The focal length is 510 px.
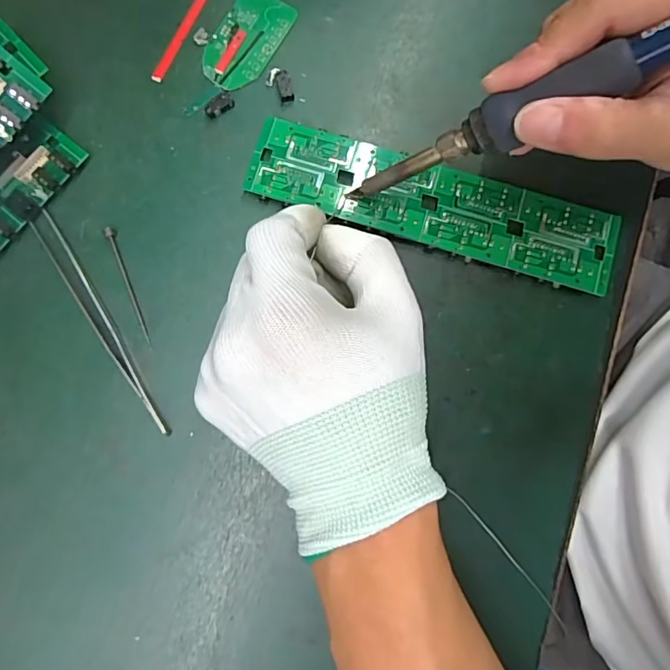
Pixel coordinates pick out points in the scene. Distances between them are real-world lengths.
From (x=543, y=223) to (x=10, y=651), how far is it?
1.033 ft

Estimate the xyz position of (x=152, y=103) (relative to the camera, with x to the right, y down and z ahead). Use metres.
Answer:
(-0.097, -0.124, 0.254)

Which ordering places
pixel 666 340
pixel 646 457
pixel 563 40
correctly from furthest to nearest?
pixel 666 340 → pixel 646 457 → pixel 563 40

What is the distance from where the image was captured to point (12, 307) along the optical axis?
0.24 metres

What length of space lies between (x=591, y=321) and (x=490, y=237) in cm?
6.4

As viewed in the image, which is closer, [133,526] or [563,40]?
[563,40]

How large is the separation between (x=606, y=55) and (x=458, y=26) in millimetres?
120

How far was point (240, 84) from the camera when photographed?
0.842ft

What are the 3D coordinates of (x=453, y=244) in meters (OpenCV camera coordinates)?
(0.058, -0.045, 0.251)

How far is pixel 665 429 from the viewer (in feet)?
1.15

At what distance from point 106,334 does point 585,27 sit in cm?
23.5

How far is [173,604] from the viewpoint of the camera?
23.6 centimetres

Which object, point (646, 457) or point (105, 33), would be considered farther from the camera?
point (646, 457)

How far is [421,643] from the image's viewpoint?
0.19 m

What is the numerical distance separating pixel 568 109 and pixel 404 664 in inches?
7.82

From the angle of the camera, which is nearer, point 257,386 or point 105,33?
point 257,386

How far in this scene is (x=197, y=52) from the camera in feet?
0.84

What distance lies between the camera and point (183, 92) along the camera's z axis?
0.838 ft

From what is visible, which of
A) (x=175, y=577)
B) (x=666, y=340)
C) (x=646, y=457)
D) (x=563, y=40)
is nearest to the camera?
(x=563, y=40)

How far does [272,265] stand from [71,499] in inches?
6.07

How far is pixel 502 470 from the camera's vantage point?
9.78 inches

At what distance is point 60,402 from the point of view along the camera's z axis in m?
0.24

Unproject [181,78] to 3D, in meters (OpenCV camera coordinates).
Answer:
(-0.082, -0.138, 0.255)
